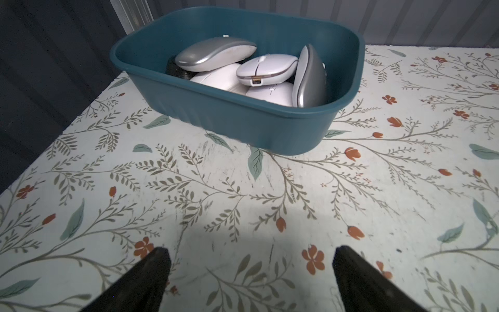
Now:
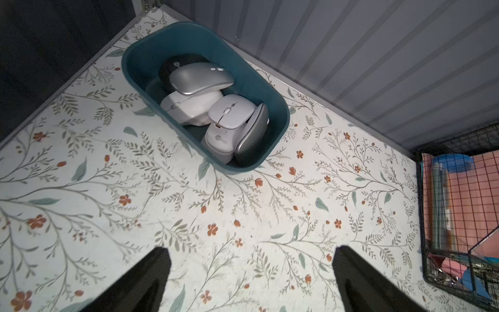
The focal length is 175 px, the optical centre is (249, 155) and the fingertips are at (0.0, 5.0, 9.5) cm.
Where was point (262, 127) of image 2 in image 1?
[321, 71]
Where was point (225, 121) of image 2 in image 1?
[265, 68]
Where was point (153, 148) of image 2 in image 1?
[175, 158]
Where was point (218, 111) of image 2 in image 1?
[250, 66]
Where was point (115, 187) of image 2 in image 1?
[126, 231]
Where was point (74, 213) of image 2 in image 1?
[58, 299]
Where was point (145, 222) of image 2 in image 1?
[184, 279]
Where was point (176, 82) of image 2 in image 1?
[182, 59]
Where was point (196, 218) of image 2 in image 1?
[274, 246]
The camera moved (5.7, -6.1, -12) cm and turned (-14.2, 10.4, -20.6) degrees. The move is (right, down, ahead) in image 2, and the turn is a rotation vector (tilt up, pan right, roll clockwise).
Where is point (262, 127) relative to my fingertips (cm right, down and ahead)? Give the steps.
Same point in image 1: (321, 71)
Lens distortion: small
Corrected for the turn = (321, 71) rotated by (14.2, -10.4, 20.6) degrees = (328, 49)
Disparity in y = 49 - 127 = -78 px
Pixels from centre = 49 - 155 = -106 px
Depth = (focal length * move down - pixels from centre * move ahead) / disparity = (175 * (-6.1) - (-106) * (-12)) / (-78) = (-1067.5 - 1272) / (-78) = -2339.5 / (-78) = 30.0 cm
Right of the camera ≈ 2.3 cm
Down from the camera ≈ -4.5 cm
From the fingertips = (right, down, depth) - fingertips = (2.3, -4.5, 30.0) - (0.0, 5.0, 9.5) = (2.3, -9.5, 20.5) cm
Between the fingers? no
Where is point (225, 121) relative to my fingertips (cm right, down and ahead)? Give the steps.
Same point in image 1: (265, 68)
Lens distortion: small
Corrected for the turn = (265, 68) rotated by (14.2, -10.4, 20.6) degrees = (276, 16)
Disparity in y = 16 - 121 = -105 px
Pixels from centre = 16 - 155 = -139 px
Depth = (focal length * move down - pixels from centre * move ahead) / disparity = (175 * (-6.1) - (-139) * (-12)) / (-105) = (-1067.5 - 1668) / (-105) = -2735.5 / (-105) = 26.1 cm
Right of the camera ≈ -3.5 cm
Down from the camera ≈ -4.8 cm
From the fingertips = (right, down, depth) - fingertips = (-3.5, -4.8, 26.1) - (0.0, 5.0, 9.5) = (-3.5, -9.8, 16.6) cm
Between the fingers? no
